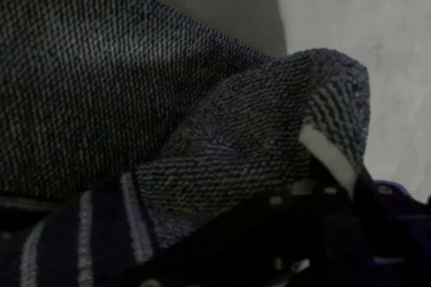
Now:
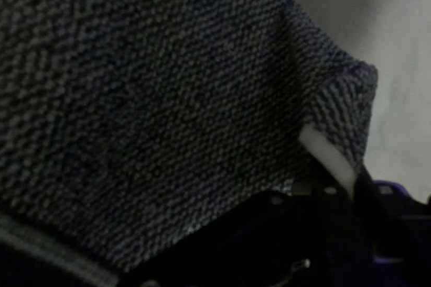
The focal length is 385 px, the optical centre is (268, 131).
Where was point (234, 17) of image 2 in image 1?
hidden
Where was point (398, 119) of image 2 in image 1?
[430, 181]
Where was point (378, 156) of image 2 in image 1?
hidden
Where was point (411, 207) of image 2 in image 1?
on the gripper
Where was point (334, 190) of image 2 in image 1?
on the gripper
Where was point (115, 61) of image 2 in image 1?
hidden
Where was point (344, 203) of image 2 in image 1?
on the gripper
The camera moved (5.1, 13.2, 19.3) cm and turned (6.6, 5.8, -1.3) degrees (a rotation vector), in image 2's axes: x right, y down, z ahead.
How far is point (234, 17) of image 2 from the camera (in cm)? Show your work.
Match in image 1: hidden, so can't triangulate
Depth by eye ~ 16.1 cm
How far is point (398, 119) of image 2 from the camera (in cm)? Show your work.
Match in image 1: (430, 181)
Lens distortion: small
Corrected for the turn = (430, 181) rotated by (-6.6, -5.8, 1.3) degrees = (387, 228)
Parallax in y = 228 - 119 = 109 px
Pixels from centre = 228 - 131 = 97 px
Depth = (focal length * move down - pixels from centre * move ahead) / parallax = (385 * 13.2 - 97 * 19.3) / 109 = (5082 - 1872.1) / 109 = 3209.9 / 109 = 29.4 cm
